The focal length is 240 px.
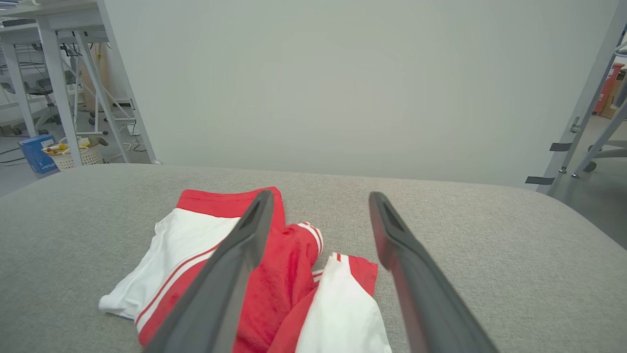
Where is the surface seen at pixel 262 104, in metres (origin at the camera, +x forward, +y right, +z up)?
(0.665, -0.139, 0.196)

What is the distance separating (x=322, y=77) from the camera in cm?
59.7

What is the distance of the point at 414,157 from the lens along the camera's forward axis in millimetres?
644

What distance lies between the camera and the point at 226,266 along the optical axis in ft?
0.237

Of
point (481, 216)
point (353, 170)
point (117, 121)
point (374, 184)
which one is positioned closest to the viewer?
point (481, 216)

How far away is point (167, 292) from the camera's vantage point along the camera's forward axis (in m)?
0.207

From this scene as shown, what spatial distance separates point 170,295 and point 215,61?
60.8 cm

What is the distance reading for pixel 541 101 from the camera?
52.2cm

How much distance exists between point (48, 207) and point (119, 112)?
9.722 ft

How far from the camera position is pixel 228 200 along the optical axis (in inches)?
13.70

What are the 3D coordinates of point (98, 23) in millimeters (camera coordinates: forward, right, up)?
(784, -737, 522)

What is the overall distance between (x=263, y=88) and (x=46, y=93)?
274.5cm

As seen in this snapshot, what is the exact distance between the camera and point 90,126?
2169mm

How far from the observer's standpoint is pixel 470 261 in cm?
27.1

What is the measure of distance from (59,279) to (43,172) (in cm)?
174.4

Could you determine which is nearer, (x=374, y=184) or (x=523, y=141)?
(x=374, y=184)

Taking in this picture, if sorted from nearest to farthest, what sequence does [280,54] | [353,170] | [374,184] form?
[374,184] → [280,54] → [353,170]

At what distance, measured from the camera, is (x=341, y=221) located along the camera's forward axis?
0.332 metres

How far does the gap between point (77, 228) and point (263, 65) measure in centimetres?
50.2

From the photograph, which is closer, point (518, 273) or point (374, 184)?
point (518, 273)

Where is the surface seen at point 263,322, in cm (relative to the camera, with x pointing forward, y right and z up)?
(19.1, -3.9, -11.8)

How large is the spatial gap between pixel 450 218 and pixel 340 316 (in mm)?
249

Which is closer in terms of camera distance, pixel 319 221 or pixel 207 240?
pixel 207 240
